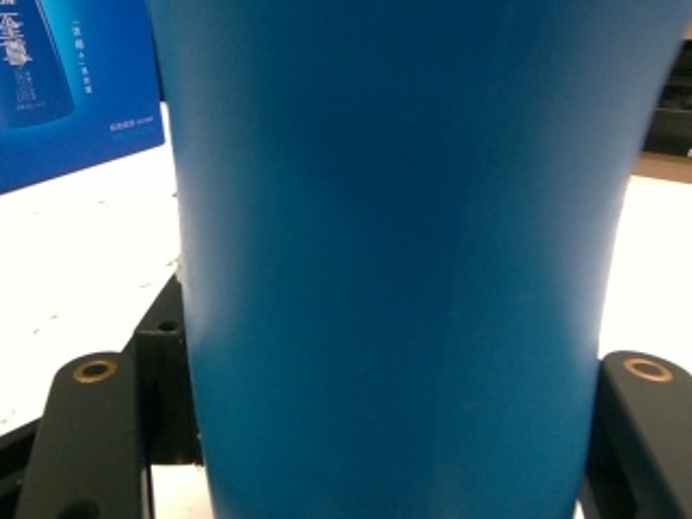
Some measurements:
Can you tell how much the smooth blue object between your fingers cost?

No, the photo can't show its price.

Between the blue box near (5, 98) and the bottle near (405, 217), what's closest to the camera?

The bottle.

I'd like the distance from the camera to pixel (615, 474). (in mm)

72 millimeters, roughly.

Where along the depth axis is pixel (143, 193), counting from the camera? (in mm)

Looks like 337 millimeters.

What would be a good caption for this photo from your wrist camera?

A large, smooth blue object stands between two black gripper fingers above a white surface.

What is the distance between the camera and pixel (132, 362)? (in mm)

Estimated at 76 millimeters.

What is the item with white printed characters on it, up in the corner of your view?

A blue printed box

